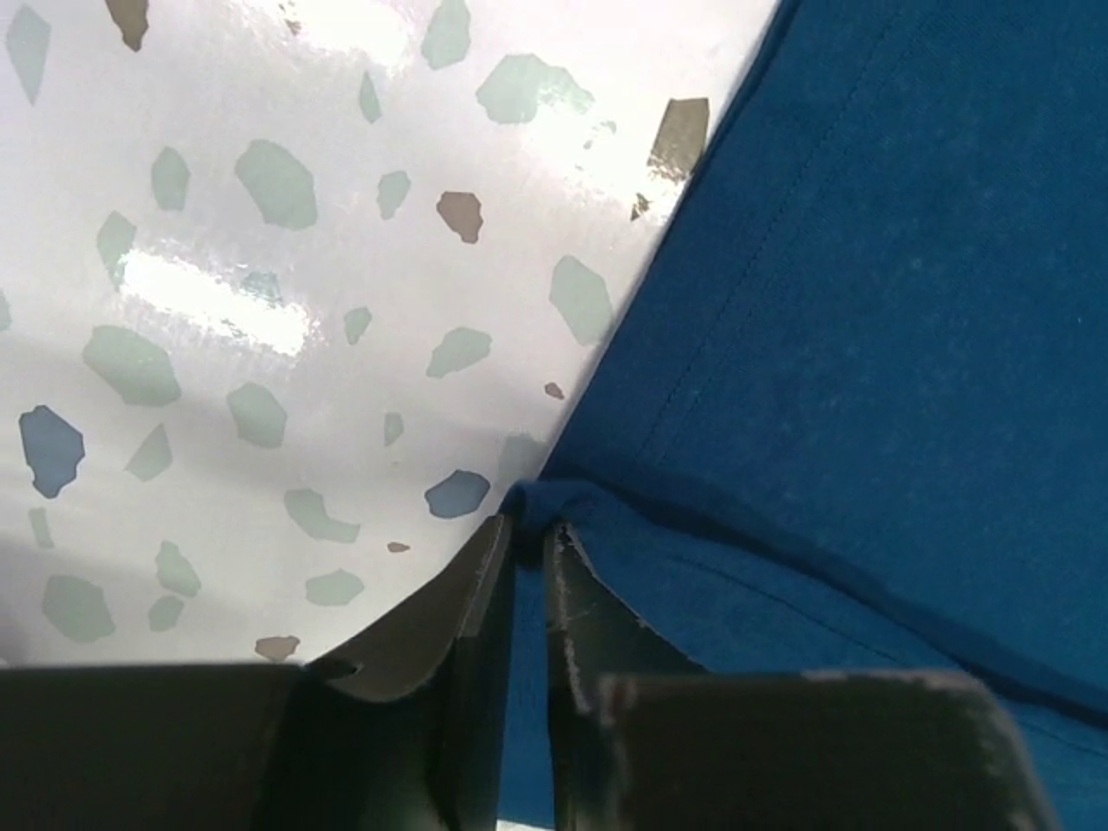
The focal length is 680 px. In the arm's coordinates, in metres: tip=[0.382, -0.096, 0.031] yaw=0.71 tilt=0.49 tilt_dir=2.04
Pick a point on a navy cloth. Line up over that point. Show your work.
Navy cloth: at (833, 450)
Where the gripper would land: (522, 501)
Offset right in the picture ≈ 0.080 m
Offset up in the picture ≈ 0.008 m
Picture right, in the arm's axes = (cos(yaw), sin(yaw)) = (cos(0.71), sin(0.71)) = (0.758, 0.652)
Picture up, in the arm's axes = (-sin(yaw), cos(yaw)) = (-0.652, 0.758)
Move = offset right × picture right + offset up × picture up = 0.080 × (0.758, 0.652) + 0.008 × (-0.652, 0.758) = (0.055, 0.058) m
Goal = tip + move = (0.382, -0.096) + (0.055, 0.058) = (0.437, -0.038) m
Length of the move = √(0.055² + 0.058²) = 0.080 m
Already lined up (within 0.02 m)? 0.080 ≥ 0.02, so no
